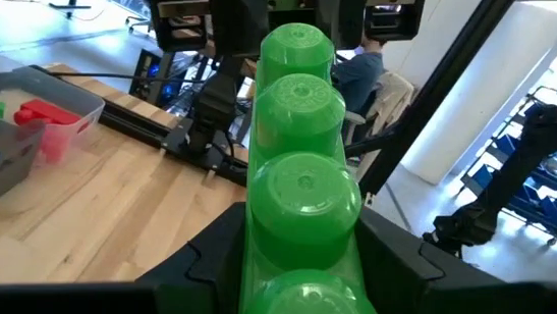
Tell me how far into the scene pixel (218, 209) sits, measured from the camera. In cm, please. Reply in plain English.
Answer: From where the picture was taken, pixel (218, 209) is about 59 cm away.
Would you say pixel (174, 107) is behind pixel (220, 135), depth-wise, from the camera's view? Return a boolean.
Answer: True
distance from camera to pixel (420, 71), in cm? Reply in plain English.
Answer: The distance between the camera and pixel (420, 71) comes out to 442 cm.
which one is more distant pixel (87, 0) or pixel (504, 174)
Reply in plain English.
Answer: Checking pixel (87, 0) against pixel (504, 174), the farther from the camera turns out to be pixel (87, 0).
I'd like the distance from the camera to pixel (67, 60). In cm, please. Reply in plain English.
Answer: From the look of it, pixel (67, 60) is 272 cm from the camera.
